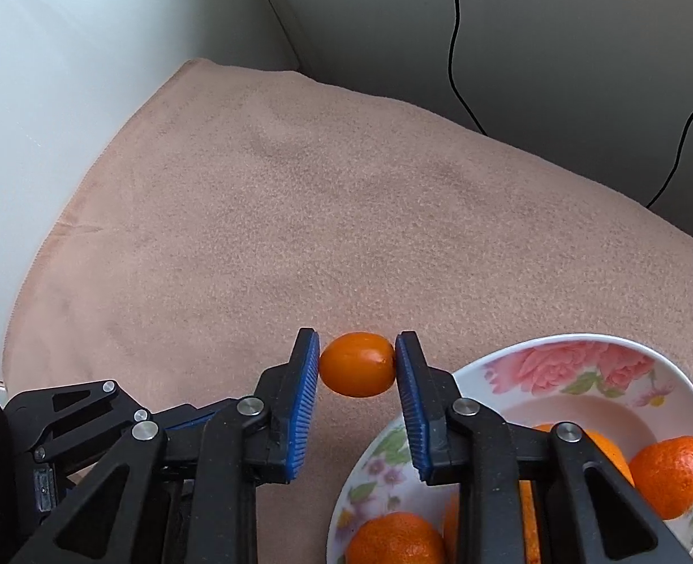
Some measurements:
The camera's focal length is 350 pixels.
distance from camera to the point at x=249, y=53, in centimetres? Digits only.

37.5

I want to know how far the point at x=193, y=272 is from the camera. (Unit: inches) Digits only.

8.3

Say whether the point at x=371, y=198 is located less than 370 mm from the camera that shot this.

yes

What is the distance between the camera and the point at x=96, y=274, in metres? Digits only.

0.241

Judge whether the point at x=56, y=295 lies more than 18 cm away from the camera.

yes

